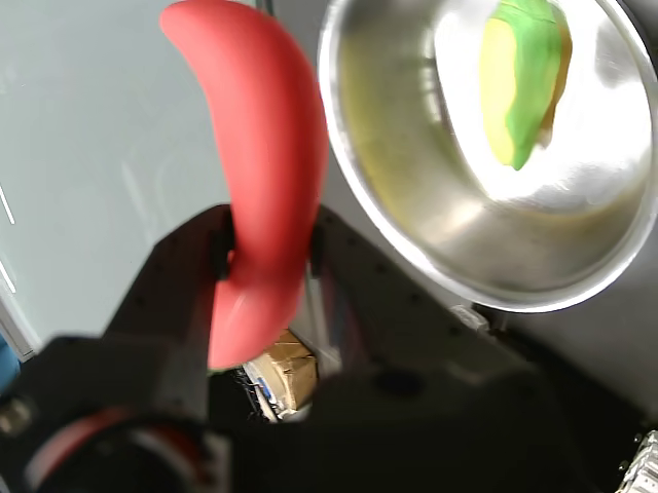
Say the depth of the spot at (590, 341). Answer in cm. Number only. Answer: 29.8
Is the spot at (357, 126) more remote from the camera than the spot at (62, 110)? Answer yes or no. Answer: no
Let me know the depth of the spot at (351, 118). Answer in cm. Number only. Answer: 28.5
The spot at (418, 15) is how far from the camera? Answer in cm. Number only. Answer: 26.0
Depth estimate for the spot at (612, 371), please. Answer in cm. Number only. Answer: 28.6
Report the depth value at the spot at (177, 109). Answer in cm. Number only. Answer: 43.9
